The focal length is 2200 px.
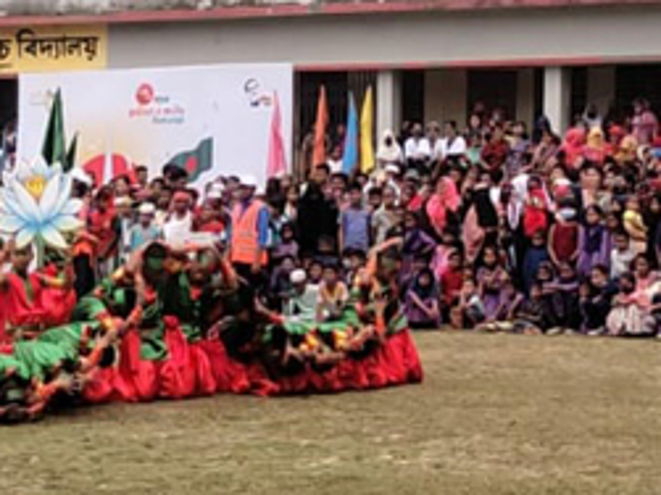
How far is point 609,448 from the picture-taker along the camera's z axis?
507 inches

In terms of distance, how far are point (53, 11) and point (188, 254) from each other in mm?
23156

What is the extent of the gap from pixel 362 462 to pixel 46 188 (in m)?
4.51

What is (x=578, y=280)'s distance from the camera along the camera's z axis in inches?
911

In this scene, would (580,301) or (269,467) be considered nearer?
(269,467)

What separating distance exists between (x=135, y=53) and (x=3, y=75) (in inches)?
109

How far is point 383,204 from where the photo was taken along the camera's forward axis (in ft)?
79.5

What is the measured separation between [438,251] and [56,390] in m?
10.2

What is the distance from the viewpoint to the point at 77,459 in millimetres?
12187

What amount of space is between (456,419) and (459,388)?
7.76 feet

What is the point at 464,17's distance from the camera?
34639mm

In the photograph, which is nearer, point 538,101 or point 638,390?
point 638,390

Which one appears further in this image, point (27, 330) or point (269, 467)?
point (27, 330)

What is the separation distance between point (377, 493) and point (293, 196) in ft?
45.9

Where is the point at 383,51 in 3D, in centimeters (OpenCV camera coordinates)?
(84, -315, 3539)

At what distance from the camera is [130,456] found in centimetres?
1233

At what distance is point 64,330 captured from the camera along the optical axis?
49.6ft

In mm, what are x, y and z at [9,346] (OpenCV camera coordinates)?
(-2346, 727, 15989)

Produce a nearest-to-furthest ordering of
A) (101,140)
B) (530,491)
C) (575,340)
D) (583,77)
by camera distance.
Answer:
(530,491) → (575,340) → (101,140) → (583,77)

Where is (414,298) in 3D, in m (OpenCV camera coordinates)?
(0.91, 0.56, 24.12)

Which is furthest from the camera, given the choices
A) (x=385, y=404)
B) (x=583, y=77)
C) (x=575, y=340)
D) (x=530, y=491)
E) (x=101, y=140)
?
(x=583, y=77)

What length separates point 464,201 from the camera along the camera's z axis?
80.1 ft

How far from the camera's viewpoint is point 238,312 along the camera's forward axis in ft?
52.6
